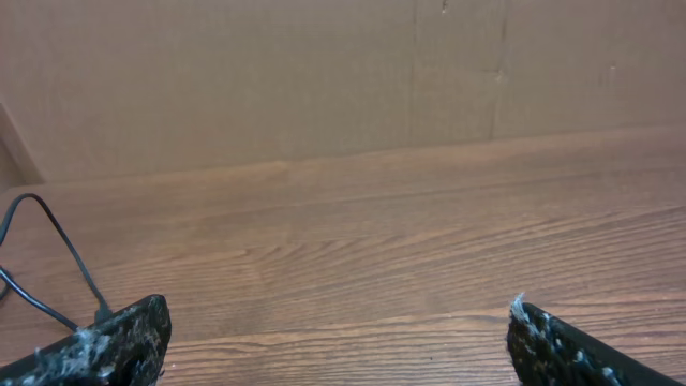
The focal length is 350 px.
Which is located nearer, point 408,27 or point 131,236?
point 131,236

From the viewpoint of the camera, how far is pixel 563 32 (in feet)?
1.818

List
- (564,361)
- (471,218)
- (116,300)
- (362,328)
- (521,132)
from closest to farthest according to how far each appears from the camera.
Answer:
(564,361) → (362,328) → (116,300) → (471,218) → (521,132)

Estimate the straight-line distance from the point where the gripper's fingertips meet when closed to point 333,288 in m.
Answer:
0.252

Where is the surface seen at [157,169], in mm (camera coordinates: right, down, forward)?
(-339, -43, 628)

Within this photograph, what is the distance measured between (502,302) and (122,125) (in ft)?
2.055

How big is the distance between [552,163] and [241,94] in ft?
1.654

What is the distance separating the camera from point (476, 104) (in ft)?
1.975

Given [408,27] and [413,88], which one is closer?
[408,27]

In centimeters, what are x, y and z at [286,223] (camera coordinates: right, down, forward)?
(-7.3, 3.8, 44.7)

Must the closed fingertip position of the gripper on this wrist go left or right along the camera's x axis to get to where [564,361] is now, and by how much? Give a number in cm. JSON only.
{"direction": "right", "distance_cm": 4.7}

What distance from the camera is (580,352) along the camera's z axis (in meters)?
0.067

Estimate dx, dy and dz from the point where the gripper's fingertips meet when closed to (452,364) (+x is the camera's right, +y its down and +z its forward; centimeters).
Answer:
(8.3, 9.5, 16.6)

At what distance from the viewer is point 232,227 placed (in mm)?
451

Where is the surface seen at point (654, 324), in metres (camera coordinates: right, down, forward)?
(0.248, 0.104, 0.276)

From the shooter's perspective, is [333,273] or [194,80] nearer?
[333,273]

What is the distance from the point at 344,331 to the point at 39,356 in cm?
25.6

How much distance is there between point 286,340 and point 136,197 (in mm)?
398

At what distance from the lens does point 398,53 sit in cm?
55.5

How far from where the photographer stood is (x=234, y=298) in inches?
13.40

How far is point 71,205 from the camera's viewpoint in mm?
548

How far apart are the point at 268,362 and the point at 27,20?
610 mm

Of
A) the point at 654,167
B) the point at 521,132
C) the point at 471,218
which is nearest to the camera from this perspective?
the point at 471,218

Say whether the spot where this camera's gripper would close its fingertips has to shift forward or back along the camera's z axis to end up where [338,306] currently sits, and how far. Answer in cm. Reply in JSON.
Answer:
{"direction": "forward", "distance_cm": 22.5}

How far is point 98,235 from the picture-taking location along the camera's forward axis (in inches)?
18.25

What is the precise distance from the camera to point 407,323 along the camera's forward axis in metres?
0.297

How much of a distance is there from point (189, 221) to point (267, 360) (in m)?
0.265
